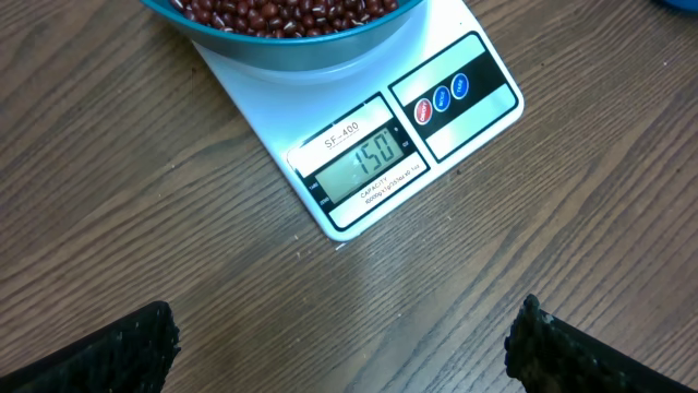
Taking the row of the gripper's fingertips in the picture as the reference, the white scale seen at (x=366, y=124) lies above it.
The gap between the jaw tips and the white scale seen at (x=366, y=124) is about 0.138 m.
